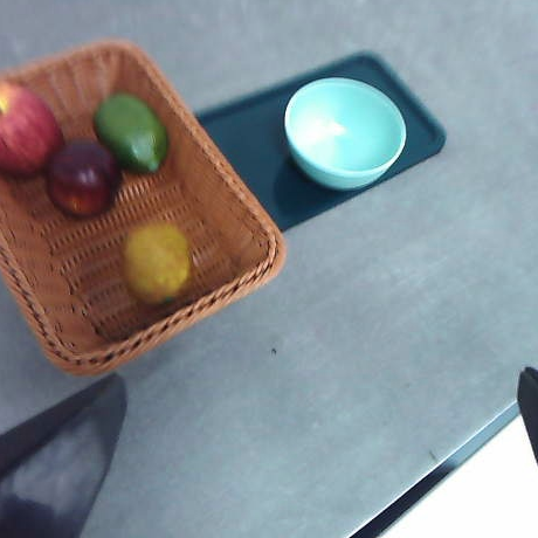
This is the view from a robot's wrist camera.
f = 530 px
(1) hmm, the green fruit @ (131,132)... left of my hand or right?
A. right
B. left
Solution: B
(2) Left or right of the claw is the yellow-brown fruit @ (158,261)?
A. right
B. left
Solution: B
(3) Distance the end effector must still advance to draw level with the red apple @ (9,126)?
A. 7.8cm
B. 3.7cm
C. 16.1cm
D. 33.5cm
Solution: D
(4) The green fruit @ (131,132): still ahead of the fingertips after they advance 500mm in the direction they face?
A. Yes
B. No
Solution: B
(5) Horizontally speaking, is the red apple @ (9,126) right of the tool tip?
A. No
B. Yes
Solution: A
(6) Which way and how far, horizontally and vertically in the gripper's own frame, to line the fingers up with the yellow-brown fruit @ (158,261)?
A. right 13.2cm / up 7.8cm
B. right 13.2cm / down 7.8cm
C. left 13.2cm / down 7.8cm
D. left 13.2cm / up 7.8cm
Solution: C
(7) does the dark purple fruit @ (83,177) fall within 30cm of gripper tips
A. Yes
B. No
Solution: B
